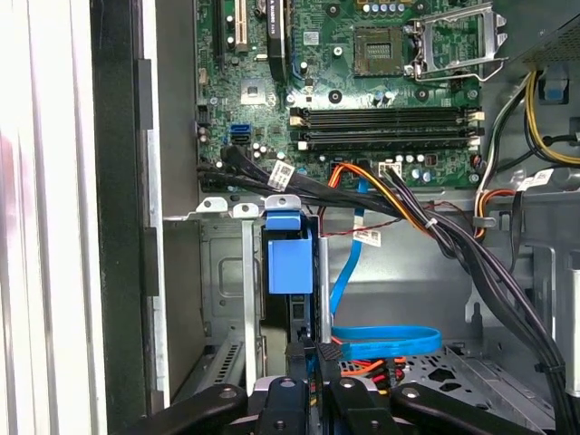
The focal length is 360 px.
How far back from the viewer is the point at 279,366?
0.592 ft

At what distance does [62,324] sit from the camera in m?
0.341

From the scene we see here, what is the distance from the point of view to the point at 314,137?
302mm

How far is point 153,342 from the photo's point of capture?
16.5cm

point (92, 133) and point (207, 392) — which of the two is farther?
point (92, 133)

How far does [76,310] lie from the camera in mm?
340

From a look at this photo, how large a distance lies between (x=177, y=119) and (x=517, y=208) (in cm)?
24.4

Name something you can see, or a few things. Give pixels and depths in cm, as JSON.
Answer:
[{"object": "disk", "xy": [297, 313], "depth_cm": 18.0}]

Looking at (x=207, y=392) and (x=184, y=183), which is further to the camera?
(x=184, y=183)

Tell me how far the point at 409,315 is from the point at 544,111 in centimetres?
22.0

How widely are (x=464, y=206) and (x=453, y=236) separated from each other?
0.250 feet

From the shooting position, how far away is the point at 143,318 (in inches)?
6.35

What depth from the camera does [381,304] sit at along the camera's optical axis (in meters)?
0.333

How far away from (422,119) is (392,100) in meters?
0.031

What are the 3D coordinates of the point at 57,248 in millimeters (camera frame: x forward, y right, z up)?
(339, -219, -26)

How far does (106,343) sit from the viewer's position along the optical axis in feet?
0.523

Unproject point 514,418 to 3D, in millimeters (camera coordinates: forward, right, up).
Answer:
(217, 138, -120)
